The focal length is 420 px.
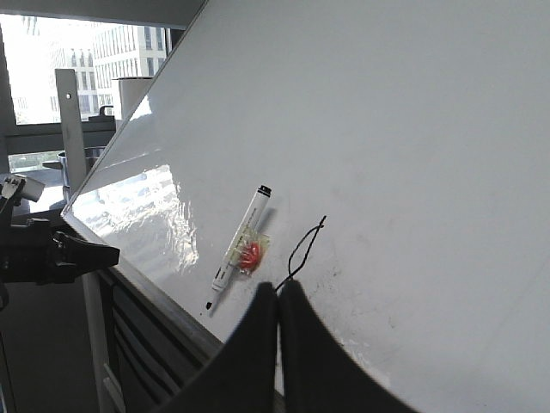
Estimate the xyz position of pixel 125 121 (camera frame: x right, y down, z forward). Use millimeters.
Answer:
(-342, -169, 943)

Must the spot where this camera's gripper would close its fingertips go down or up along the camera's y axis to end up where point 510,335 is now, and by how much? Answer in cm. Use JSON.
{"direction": "down", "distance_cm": 5.0}

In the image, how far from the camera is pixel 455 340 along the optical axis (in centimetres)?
27.1

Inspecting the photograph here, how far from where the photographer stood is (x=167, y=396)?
0.533m

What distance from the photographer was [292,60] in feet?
1.855

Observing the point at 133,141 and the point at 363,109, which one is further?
the point at 133,141

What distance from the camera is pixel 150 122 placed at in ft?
2.714

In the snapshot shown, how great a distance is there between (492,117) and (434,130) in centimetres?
4.6

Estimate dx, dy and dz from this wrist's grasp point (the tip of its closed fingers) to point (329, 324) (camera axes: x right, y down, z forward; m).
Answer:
(0.040, 0.070, 0.221)

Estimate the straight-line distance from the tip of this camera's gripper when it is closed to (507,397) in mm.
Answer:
193

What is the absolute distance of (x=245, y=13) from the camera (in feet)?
2.459

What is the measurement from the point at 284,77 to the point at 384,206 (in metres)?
0.276

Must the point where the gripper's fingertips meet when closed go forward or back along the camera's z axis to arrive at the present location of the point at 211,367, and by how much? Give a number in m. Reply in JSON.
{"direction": "back", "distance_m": 0.044}

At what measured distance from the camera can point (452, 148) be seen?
339 millimetres

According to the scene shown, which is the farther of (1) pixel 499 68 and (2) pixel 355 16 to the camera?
(2) pixel 355 16

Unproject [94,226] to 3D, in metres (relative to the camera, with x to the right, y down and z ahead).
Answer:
(-0.336, 0.053, 0.771)

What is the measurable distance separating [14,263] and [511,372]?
451mm

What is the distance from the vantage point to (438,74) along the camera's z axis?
0.382 m

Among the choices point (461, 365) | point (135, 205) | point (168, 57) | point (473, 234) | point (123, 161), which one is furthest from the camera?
point (168, 57)

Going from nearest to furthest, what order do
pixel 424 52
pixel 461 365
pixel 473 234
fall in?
pixel 461 365, pixel 473 234, pixel 424 52

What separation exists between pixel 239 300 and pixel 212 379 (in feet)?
1.183

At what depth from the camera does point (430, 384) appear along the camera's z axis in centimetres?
26.8

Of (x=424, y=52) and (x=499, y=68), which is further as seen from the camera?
(x=424, y=52)

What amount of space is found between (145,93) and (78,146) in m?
0.186

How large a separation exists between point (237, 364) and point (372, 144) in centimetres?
35.2

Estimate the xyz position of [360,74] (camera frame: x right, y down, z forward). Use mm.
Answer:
(89, -133, 456)

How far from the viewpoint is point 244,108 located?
0.599 metres
